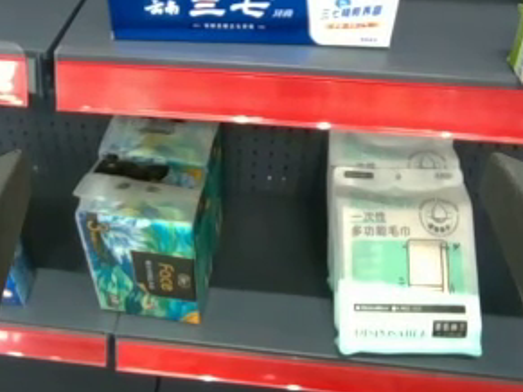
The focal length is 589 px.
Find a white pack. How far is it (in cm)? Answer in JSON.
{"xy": [405, 240], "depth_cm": 73.3}
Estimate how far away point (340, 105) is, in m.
0.45
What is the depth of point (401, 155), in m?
0.80
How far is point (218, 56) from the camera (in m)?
0.46
